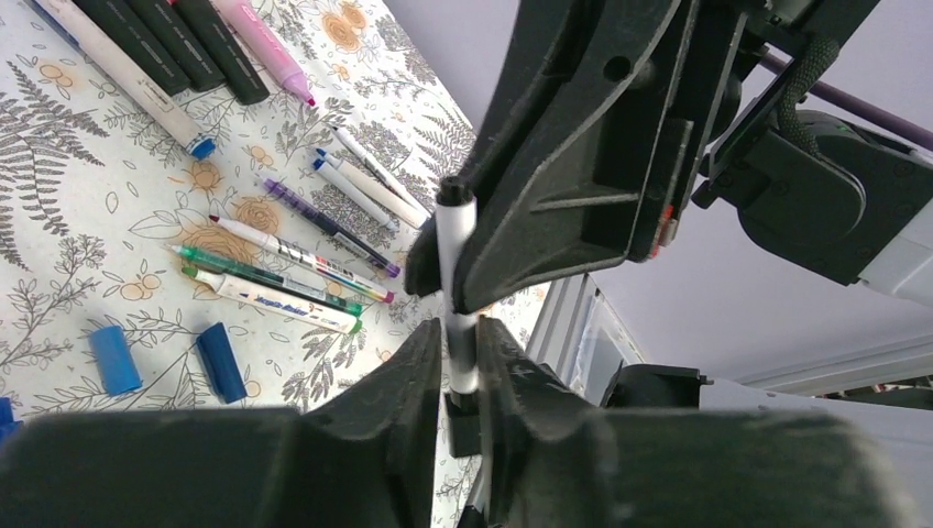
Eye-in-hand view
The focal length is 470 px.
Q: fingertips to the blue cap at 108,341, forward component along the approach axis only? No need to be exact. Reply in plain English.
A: Still 29 mm.
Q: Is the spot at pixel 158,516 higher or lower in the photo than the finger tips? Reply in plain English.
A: In the photo, the spot at pixel 158,516 appears lower than the finger tips.
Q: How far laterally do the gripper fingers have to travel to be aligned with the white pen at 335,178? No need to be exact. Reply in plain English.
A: Close to 99 mm to the left.
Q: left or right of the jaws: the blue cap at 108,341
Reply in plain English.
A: For the blue cap at 108,341, it's left.
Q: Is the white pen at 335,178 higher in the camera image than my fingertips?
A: Yes.
